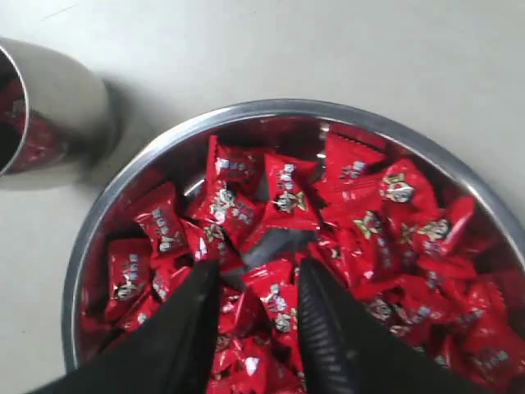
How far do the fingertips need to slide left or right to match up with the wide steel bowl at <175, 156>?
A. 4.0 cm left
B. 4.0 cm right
A.
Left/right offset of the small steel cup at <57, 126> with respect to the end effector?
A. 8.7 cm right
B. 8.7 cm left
B.
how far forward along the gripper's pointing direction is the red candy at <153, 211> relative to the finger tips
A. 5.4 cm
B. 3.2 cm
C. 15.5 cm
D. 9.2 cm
D.
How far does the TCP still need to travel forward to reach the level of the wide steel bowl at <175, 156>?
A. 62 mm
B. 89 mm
B.
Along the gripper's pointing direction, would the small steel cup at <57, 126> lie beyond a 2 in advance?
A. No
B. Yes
B.
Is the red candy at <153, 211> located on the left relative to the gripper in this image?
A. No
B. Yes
B.
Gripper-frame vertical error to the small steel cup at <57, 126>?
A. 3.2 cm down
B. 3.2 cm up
B.
